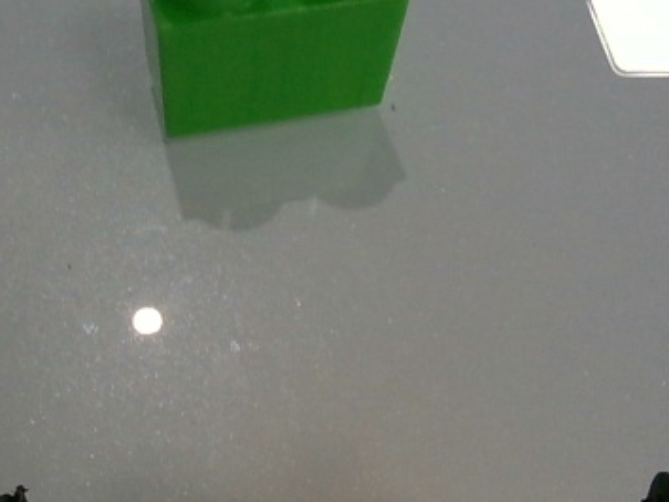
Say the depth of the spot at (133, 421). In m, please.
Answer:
0.168 m
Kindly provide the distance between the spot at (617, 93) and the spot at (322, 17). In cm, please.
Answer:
11.0 cm
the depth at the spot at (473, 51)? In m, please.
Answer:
0.252 m
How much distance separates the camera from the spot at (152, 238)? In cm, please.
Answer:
19.7 cm
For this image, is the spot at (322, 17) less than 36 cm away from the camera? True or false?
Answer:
true
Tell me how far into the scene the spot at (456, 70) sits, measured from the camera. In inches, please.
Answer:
9.7 in
